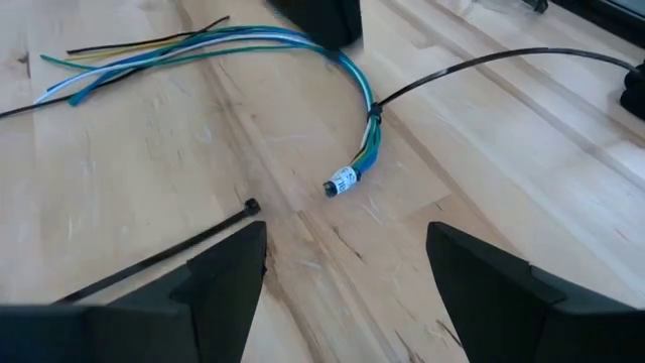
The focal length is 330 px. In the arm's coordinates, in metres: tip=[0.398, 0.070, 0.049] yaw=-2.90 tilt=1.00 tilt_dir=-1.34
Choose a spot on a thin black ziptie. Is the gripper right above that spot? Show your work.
Thin black ziptie: pixel (473, 64)
Spot straight below the gripper: (340, 294)
Error right in the picture ≈ 0.129 m
Error up in the picture ≈ 0.211 m
Picture right, in the arm's axes = (cos(yaw), sin(yaw)) = (cos(-2.90), sin(-2.90)) = (-0.971, -0.239)
Picture up, in the arm's axes = (-sin(yaw), cos(yaw)) = (0.239, -0.971)
Move = error right · picture right + error up · picture up = 0.129 · (-0.971, -0.239) + 0.211 · (0.239, -0.971) = (-0.075, -0.236) m
Goal = tip + move = (0.398, 0.070) + (-0.075, -0.236) = (0.323, -0.166) m
Length of the move = √((-0.075)² + (-0.236)²) = 0.248 m
Lined up (within 0.02 m)? 0.248 ≥ 0.02, so no
